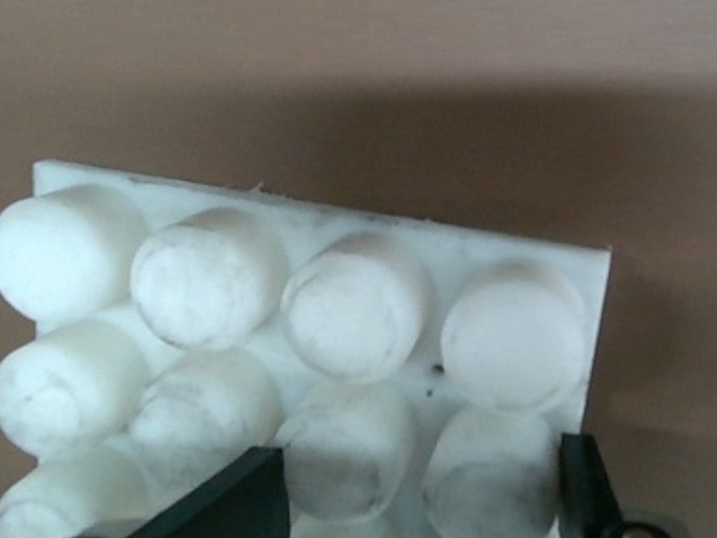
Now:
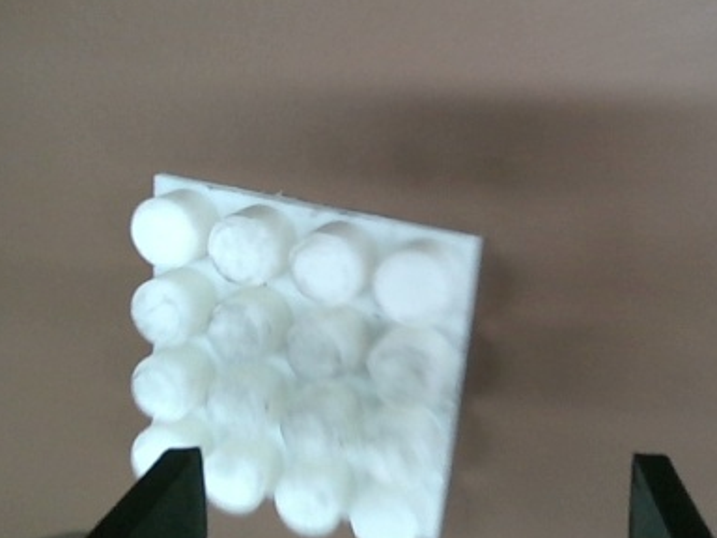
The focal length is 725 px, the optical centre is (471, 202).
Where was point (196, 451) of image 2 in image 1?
on the gripper
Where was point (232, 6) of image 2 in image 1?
out of view
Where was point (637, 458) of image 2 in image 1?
on the gripper
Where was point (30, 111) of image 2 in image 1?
out of view
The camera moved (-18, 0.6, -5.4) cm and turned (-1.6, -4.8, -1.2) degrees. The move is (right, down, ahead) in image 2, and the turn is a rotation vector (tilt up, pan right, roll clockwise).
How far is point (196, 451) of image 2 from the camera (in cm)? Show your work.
Match in image 1: it moves with the camera, so can't triangulate
Depth by eye ≈ 14.5 cm
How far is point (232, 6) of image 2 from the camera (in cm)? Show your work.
Match in image 1: out of view, so can't triangulate
Depth by eye ≈ 26.2 cm
